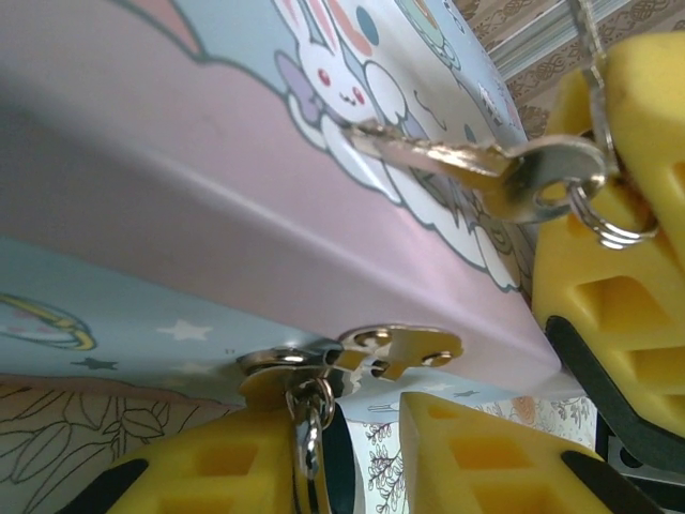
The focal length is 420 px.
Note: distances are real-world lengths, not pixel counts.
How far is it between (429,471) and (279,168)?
53 mm

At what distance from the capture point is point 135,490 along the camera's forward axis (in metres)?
0.057

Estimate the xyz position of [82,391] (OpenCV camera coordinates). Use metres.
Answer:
(-0.051, 0.026, 0.081)

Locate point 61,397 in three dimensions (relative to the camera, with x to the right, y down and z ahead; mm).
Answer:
(-54, 27, 79)

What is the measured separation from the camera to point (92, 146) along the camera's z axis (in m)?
0.029

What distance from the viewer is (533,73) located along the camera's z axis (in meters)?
0.663

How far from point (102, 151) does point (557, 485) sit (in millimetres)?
67

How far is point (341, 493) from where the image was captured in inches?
3.24

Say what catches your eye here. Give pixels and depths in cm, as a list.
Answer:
- tin (162, 161): 3.0 cm
- key (451, 159): 5.0 cm
- padlock (280, 361): 6.4 cm
- silvery hasp (370, 351): 5.9 cm

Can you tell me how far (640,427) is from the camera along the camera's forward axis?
0.072 meters

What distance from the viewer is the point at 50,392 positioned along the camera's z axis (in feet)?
0.255

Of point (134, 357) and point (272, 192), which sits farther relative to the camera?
point (134, 357)

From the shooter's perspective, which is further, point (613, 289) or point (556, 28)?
point (556, 28)

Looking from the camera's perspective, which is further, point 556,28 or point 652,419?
point 556,28

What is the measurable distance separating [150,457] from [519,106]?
29.13 inches

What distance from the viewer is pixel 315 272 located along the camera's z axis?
41 mm

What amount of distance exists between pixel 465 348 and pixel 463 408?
0.026 meters

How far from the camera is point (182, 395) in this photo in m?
0.089
